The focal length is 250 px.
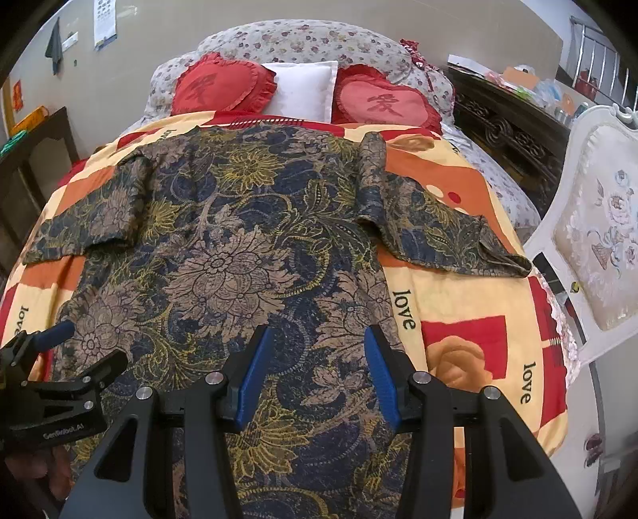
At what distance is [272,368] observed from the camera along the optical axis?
7.81 inches

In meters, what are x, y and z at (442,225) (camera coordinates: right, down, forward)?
(0.183, -0.061, 0.331)

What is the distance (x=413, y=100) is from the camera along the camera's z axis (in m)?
0.719

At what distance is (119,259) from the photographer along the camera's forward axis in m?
0.249

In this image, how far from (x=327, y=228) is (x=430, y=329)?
7.00 inches

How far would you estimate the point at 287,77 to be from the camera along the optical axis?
648mm

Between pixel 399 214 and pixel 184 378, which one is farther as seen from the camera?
pixel 399 214

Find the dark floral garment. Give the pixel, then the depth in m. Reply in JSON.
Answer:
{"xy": [239, 248], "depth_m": 0.267}

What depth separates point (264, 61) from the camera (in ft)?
2.212

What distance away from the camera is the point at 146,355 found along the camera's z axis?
0.613 ft

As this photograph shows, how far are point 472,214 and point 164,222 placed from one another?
20.48 inches

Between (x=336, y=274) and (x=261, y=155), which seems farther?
(x=261, y=155)

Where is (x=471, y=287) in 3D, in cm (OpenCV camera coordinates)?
(21.7, 2.9, 30.3)

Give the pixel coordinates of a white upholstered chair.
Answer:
[598,240]

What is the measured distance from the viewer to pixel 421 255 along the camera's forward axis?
32.4cm

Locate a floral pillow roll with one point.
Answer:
(311,40)

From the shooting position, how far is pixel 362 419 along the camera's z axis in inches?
6.90

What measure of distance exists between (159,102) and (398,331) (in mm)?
1171

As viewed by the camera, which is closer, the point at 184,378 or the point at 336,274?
the point at 184,378

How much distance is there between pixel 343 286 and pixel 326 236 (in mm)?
64

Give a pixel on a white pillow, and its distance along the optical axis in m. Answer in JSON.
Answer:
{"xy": [303, 88], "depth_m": 0.670}
